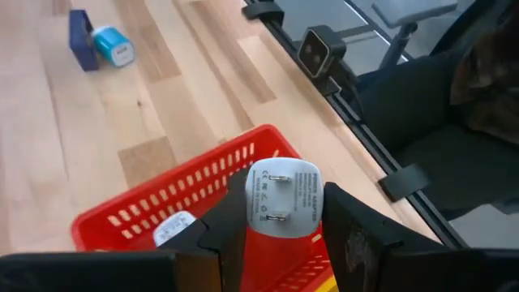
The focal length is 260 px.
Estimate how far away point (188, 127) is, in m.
0.270
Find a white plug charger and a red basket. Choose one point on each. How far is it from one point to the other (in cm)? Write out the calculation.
White plug charger: pixel (284, 185), depth ≈ 9.9 cm
Red basket: pixel (287, 263), depth ≈ 21.2 cm
Gap across the image ≈ 8.0 cm
Depth gap = 21.2 - 9.9 = 11.3 cm
Distance = sqrt(gap across the image^2 + depth gap^2) = sqrt(8.0^2 + 11.3^2) = 13.8 cm
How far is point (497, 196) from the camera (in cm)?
62.9
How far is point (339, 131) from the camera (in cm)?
29.4
